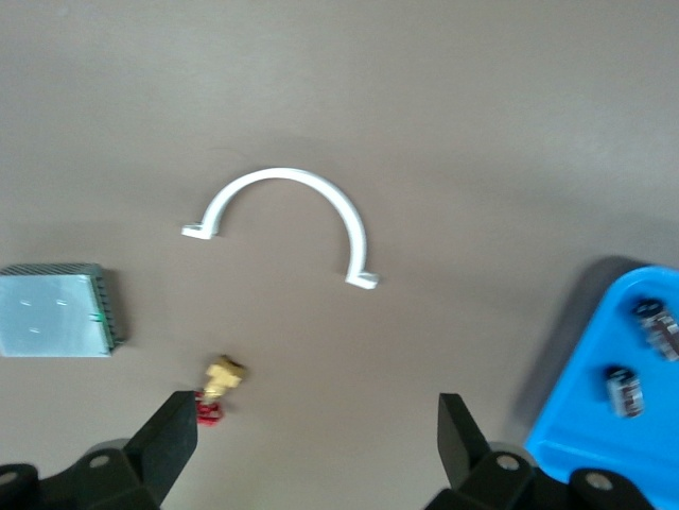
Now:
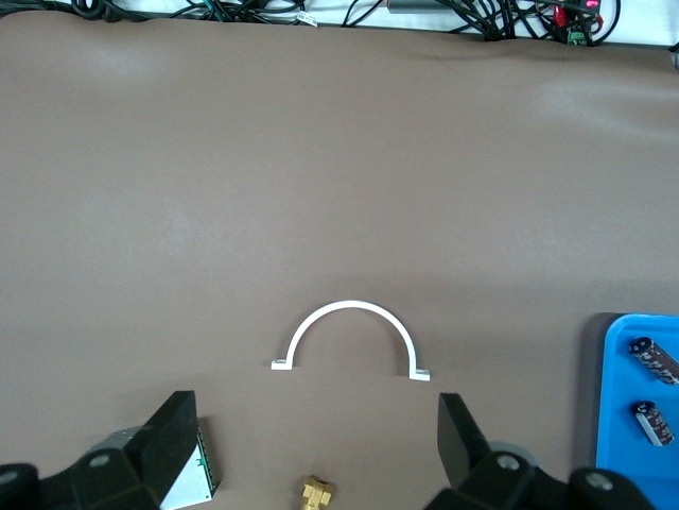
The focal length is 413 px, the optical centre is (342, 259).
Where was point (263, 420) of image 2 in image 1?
[176, 287]
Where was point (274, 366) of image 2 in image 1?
[187, 231]
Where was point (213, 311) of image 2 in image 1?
[123, 148]
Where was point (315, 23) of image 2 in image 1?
out of view
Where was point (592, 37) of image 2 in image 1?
out of view
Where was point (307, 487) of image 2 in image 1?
[215, 366]
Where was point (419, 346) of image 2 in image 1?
[371, 245]
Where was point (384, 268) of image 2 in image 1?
[348, 135]
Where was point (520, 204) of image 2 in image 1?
[564, 80]
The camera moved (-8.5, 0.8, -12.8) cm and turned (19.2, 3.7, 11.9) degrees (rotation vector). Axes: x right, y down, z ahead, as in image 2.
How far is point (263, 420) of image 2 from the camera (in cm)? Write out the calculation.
Match in image 1: (176, 287)
Lens distortion: small
With the camera's turn undone = (176, 287) rotated by (-19.2, -3.7, -11.9) degrees = (152, 480)
Shift in x = 152 - 263 = -111 px
Pixels from centre = 152 - 342 = -190 px
Depth = (focal length * move right - pixels from centre * move ahead) / shift = (413 * (-8.5) - (-190) * (-12.8)) / (-111) = (-3510.5 - 2432) / (-111) = -5942.5 / (-111) = 53.5 cm
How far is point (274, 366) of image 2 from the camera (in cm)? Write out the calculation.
Match in image 1: (187, 231)
Lens distortion: small
With the camera's turn undone = (187, 231) rotated by (-19.2, -3.7, -11.9) degrees = (160, 411)
Shift in x = 160 - 274 = -114 px
Pixels from centre = 160 - 342 = -182 px
Depth = (focal length * move right - pixels from centre * move ahead) / shift = (413 * (-8.5) - (-182) * (-12.8)) / (-114) = (-3510.5 - 2329.6) / (-114) = -5840.1 / (-114) = 51.2 cm
